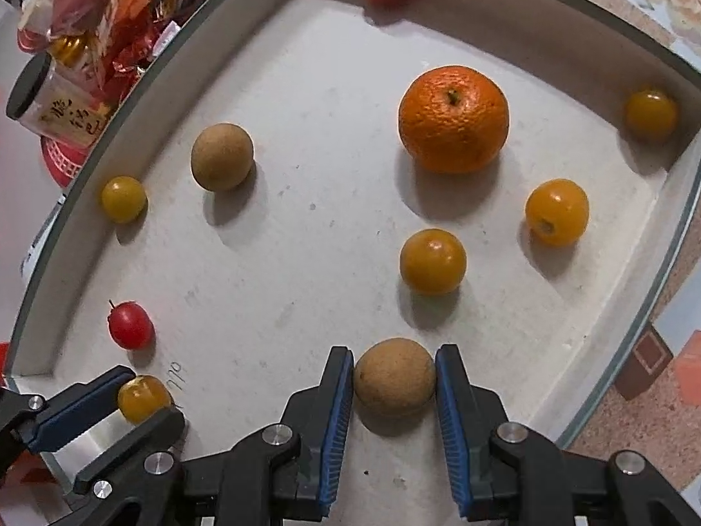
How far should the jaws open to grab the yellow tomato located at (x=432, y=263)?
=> 20 mm
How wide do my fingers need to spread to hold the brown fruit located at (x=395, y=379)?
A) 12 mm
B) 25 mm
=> B
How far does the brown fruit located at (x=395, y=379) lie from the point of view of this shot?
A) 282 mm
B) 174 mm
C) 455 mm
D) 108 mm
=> D
